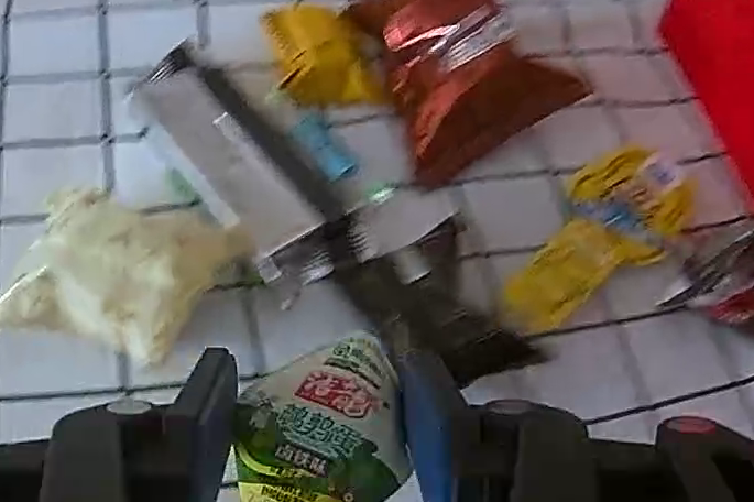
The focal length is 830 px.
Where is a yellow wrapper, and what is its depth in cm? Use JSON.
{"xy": [598, 241], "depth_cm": 32.3}
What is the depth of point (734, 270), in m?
0.29
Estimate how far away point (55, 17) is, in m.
0.38
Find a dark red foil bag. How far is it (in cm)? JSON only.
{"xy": [461, 77], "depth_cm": 33.5}
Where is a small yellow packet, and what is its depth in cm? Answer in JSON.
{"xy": [316, 54], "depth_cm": 35.7}
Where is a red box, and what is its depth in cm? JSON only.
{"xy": [747, 54], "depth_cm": 35.2}
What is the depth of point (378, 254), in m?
0.30
